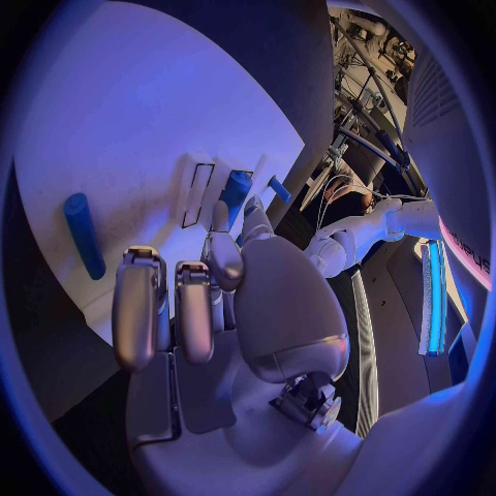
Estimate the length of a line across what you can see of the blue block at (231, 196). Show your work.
True span ≈ 2.2 cm
Endpoints: (221, 192), (242, 202)
Apparent span = sqrt((242 - 221)^2 + (202 - 192)^2) = 23 px
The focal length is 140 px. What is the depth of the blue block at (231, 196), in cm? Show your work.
Depth = focal length * true span / apparent span = 140 * 2.2 / 23 = 13.4 cm
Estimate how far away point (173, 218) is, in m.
0.12
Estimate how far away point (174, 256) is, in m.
0.16
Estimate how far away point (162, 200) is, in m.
0.10
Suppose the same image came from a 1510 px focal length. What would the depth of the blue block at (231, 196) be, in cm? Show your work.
Depth = focal length * true span / apparent span = 1510 * 2.2 / 23 = 144.4 cm
